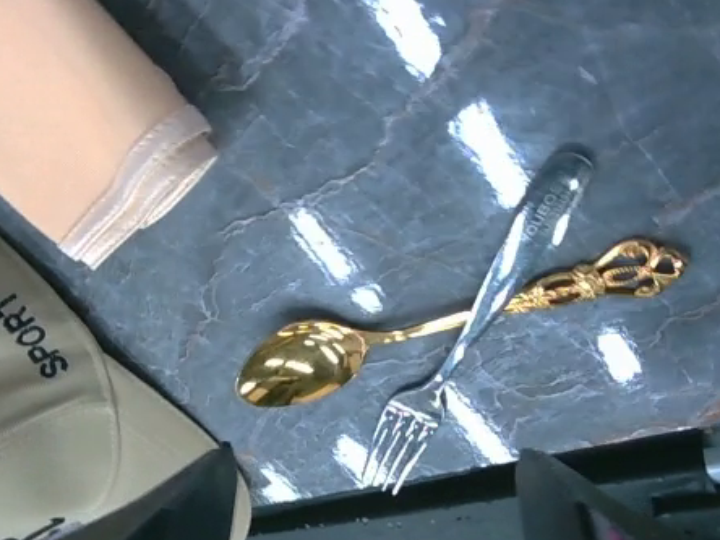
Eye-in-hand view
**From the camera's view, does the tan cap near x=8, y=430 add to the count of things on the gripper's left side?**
yes

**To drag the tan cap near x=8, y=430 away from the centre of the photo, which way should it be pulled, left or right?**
left

